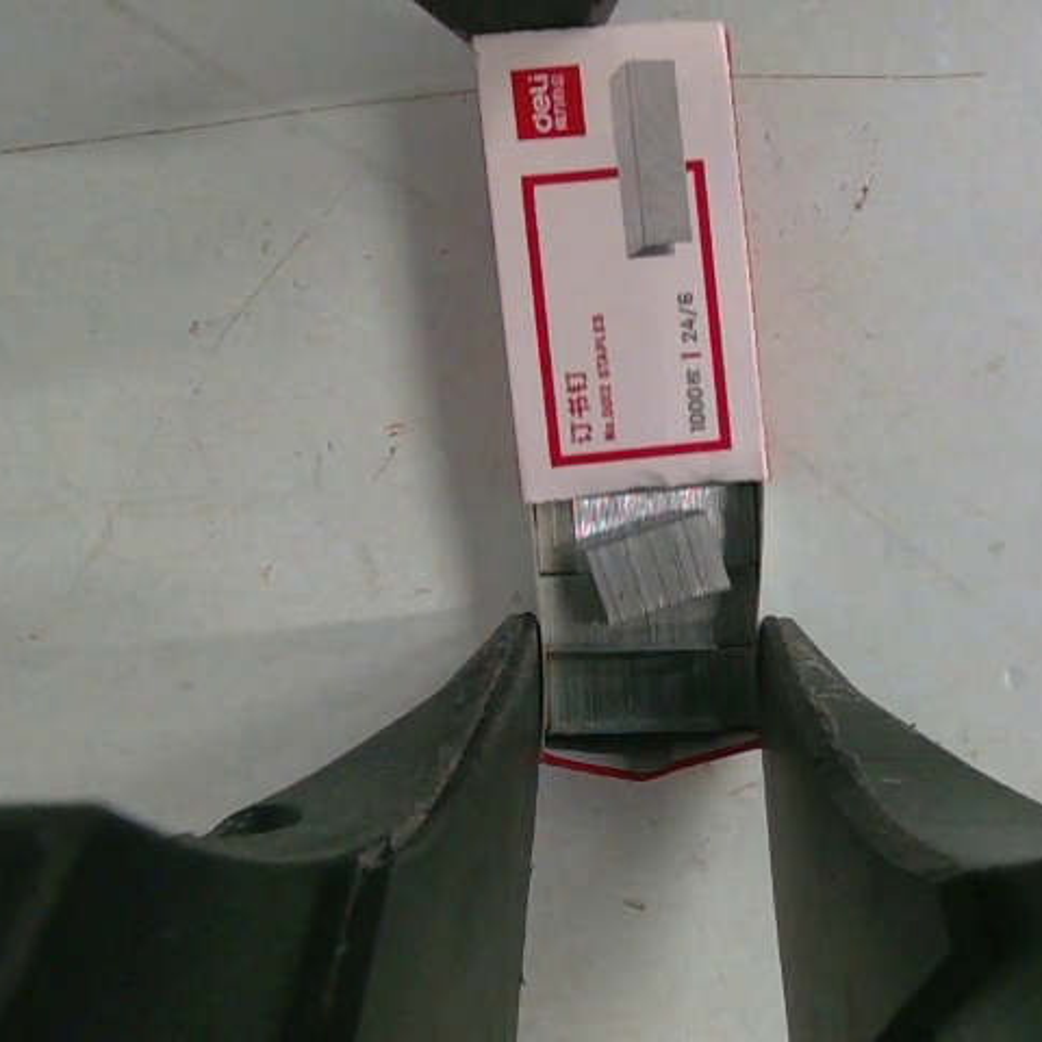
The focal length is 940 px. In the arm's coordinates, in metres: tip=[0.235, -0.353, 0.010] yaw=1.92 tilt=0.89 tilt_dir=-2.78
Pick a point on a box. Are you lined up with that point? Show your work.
Box: pixel (602, 98)
Where the gripper would land if lowered straight down: (652, 635)
Error right in the picture ~ -0.007 m
Error up in the picture ~ 0.080 m
Picture right, in the arm's axes = (cos(yaw), sin(yaw)) = (cos(1.92), sin(1.92)) = (-0.342, 0.940)
Picture up, in the arm's axes = (-sin(yaw), cos(yaw)) = (-0.940, -0.342)
Move = error right * picture right + error up * picture up = -0.007 * (-0.342, 0.940) + 0.080 * (-0.940, -0.342) = (-0.073, -0.034) m
New position = tip + move = (0.235, -0.353) + (-0.073, -0.034) = (0.162, -0.387) m
Distance to move = sqrt((-0.073)**2 + (-0.034)**2) = 0.081 m
Lined up (within 0.02 m)? 0.081 >= 0.02, so no
